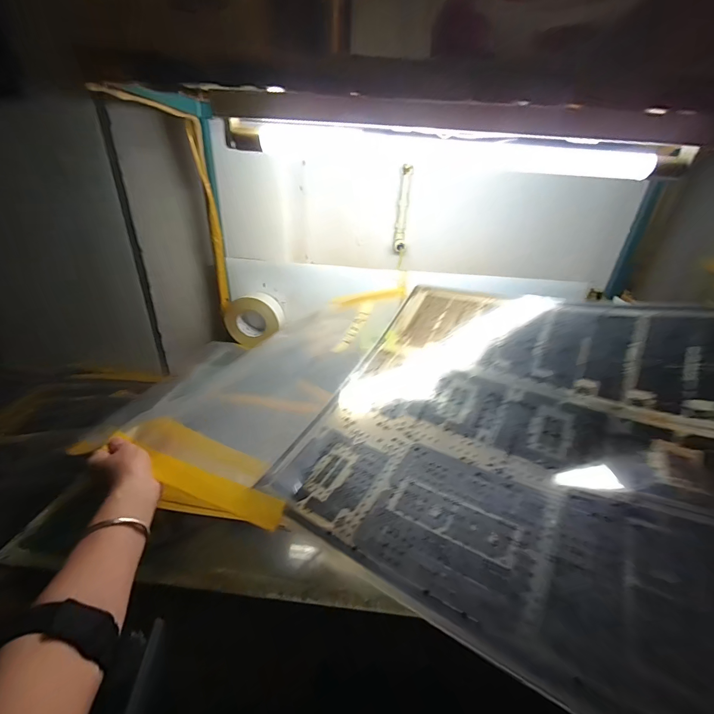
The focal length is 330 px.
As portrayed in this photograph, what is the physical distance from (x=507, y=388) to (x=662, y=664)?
26.4 centimetres

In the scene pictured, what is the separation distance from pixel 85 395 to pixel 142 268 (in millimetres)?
430

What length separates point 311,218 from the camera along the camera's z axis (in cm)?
101.5

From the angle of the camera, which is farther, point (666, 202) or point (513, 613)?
point (666, 202)

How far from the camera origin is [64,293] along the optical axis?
1.17 metres

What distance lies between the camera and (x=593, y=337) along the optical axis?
422 millimetres

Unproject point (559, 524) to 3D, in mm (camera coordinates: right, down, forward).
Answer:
(172, 142, 279)

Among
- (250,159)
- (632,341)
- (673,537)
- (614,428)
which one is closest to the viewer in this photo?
(673,537)

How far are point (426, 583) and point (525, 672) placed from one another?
2.93 inches

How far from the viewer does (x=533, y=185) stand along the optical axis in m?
0.68

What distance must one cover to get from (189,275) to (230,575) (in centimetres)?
82.7

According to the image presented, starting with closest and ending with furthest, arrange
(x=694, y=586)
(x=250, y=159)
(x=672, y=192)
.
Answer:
(x=694, y=586), (x=250, y=159), (x=672, y=192)

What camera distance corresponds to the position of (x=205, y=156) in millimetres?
740

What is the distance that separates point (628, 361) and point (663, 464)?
13.0 cm

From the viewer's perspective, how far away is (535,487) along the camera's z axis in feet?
1.03

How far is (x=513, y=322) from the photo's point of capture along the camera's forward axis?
1.566 ft

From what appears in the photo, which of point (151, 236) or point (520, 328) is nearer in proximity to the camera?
point (520, 328)

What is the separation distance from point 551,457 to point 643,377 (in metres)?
0.15

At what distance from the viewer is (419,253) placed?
1051 millimetres

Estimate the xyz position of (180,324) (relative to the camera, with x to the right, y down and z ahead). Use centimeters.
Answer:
(-54.8, -10.1, 102.1)

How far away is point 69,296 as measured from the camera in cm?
117.5

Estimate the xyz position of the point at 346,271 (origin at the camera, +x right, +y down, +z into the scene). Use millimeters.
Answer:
(-29, -231, 895)

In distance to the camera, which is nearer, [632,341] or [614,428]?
[614,428]
